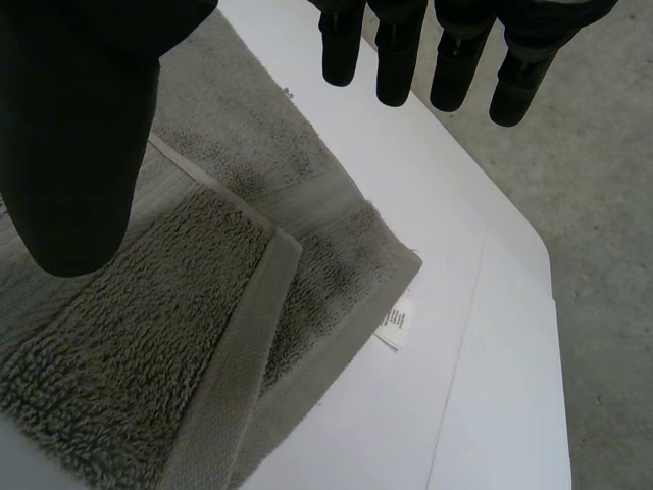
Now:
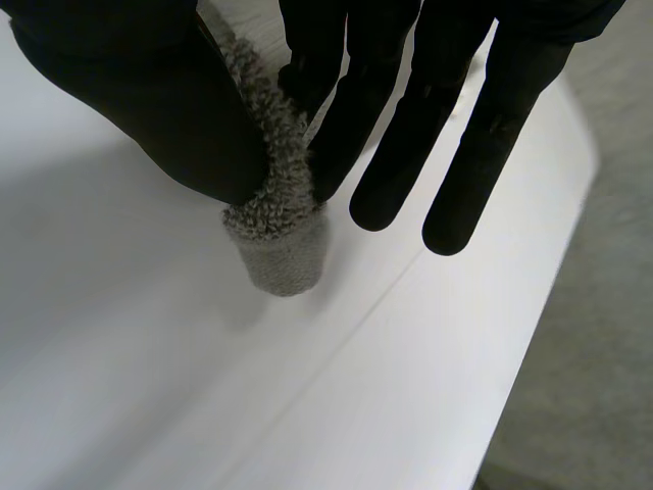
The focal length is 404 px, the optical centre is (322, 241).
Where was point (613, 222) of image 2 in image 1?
[578, 297]
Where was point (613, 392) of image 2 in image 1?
[637, 468]
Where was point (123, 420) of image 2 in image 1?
out of view
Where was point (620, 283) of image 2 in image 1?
[604, 353]
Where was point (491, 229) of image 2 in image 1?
[494, 360]
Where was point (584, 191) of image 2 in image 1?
[549, 282]
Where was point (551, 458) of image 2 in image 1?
out of view
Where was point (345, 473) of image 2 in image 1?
out of view
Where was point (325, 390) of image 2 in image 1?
out of view
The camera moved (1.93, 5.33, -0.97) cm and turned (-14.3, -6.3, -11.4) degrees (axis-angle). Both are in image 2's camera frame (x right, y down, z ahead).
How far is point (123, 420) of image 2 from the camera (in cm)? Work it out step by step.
Match in image 1: out of view, so can't triangulate
Depth ≈ 15.5 cm
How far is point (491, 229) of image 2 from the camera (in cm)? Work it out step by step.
Match in image 1: (494, 360)
Lens distortion: small
With the camera's turn undone = (494, 360) rotated by (14.3, 6.3, 11.4) degrees = (521, 295)
Disparity in y = 295 − 229 = 66 px
Pixels from centre = 295 − 241 = 54 px
Depth = (focal length × move down − pixels from centre × move ahead) / disparity = (404 × 5.33 − 54 × (-0.97)) / 66 = (2153.32 − (-52.38)) / 66 = 2205.7 / 66 = 33.4 cm
